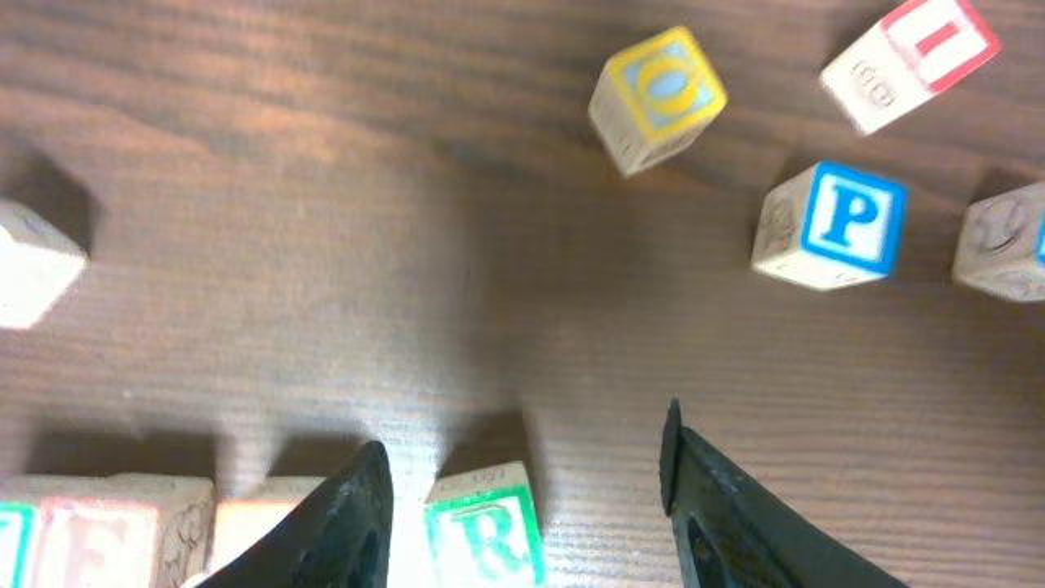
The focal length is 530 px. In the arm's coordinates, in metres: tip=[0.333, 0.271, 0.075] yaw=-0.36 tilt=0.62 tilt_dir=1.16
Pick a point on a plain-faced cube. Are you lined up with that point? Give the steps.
Plain-faced cube: pixel (480, 515)
Where the gripper would land if it went straight down: (508, 443)
Offset right in the image: about -0.008 m
Offset up in the image: about -0.016 m
Image right, in the arm's axes = (cos(yaw), sin(yaw)) = (cos(-0.36), sin(-0.36)) = (0.936, -0.352)
Image up, in the arm's axes = (-sin(yaw), cos(yaw)) = (0.352, 0.936)
Move = offset right * image right + offset up * image up = -0.008 * (0.936, -0.352) + (-0.016) * (0.352, 0.936) = (-0.013, -0.012) m
Target = tip + move = (0.333, 0.271) + (-0.013, -0.012) = (0.320, 0.259) m
Distance to move = sqrt((-0.013)^2 + (-0.012)^2) = 0.018 m
Lined up (within 0.02 m)? 0.018 < 0.02, so yes
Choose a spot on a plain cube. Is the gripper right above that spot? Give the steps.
Plain cube: pixel (1000, 260)
Where the gripper would land if it went straight down: (508, 443)
Offset right in the image: about 0.161 m
Offset up in the image: about 0.062 m
Image right, in the arm's axes = (cos(yaw), sin(yaw)) = (cos(-0.36), sin(-0.36)) = (0.936, -0.352)
Image up, in the arm's axes = (-sin(yaw), cos(yaw)) = (0.352, 0.936)
Move = offset right * image right + offset up * image up = 0.161 * (0.936, -0.352) + 0.062 * (0.352, 0.936) = (0.173, 0.001) m
Target = tip + move = (0.333, 0.271) + (0.173, 0.001) = (0.506, 0.272) m
Distance to move = sqrt(0.173^2 + 0.001^2) = 0.173 m
Lined up (within 0.02 m)? 0.173 >= 0.02, so no
